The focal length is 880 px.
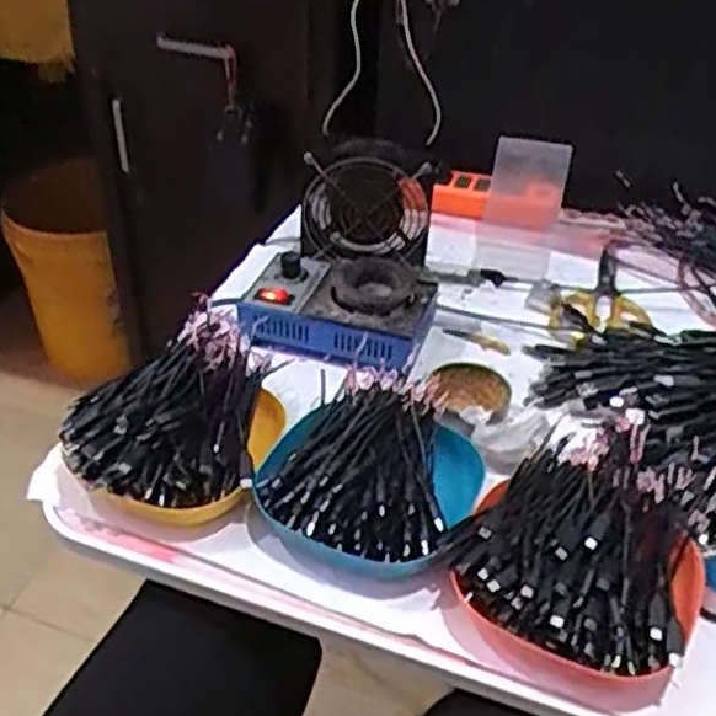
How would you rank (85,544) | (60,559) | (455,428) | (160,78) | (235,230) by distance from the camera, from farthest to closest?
(235,230) → (60,559) → (160,78) → (455,428) → (85,544)

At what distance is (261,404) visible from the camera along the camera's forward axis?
26.21 inches

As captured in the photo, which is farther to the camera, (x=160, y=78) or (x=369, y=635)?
(x=160, y=78)

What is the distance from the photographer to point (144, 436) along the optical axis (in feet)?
1.848

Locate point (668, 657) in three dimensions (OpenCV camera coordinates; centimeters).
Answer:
(16.6, 16.0, 47.5)

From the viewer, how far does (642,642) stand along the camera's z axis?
484mm

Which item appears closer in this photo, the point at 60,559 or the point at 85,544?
the point at 85,544

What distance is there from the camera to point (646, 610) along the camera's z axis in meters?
0.487

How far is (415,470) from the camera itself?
1.865ft

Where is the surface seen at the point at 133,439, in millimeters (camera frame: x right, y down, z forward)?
(-144, 53, 560)

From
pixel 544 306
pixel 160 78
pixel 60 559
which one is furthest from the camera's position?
pixel 60 559

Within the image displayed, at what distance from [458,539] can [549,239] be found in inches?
18.44

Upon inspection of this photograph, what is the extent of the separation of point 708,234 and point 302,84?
465mm

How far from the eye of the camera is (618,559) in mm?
502

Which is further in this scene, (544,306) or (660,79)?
(660,79)

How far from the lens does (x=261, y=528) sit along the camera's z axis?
22.88 inches

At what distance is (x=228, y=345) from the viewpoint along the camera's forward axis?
0.657 meters

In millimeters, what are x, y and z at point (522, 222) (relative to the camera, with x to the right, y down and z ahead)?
(170, -141, 922)

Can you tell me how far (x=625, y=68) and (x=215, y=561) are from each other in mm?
628

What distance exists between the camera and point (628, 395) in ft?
2.140

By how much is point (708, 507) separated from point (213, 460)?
31.8 cm

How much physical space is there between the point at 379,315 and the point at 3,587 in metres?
0.748

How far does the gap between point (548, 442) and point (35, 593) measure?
82.2 centimetres
